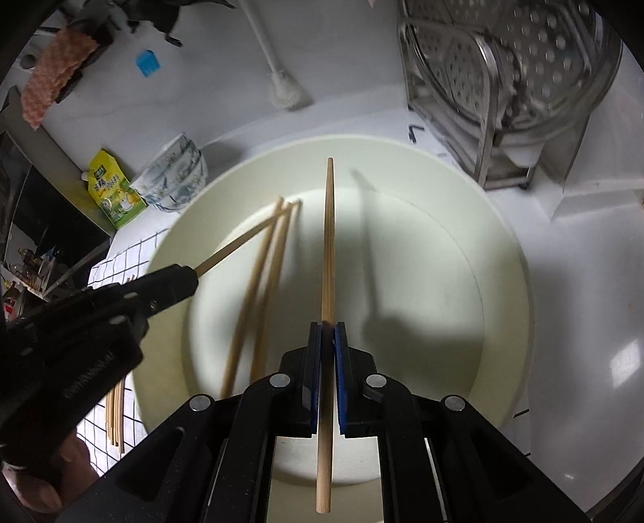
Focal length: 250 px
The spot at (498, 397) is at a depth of 90mm.
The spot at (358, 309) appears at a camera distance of 180mm.
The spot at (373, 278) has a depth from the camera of 189mm.
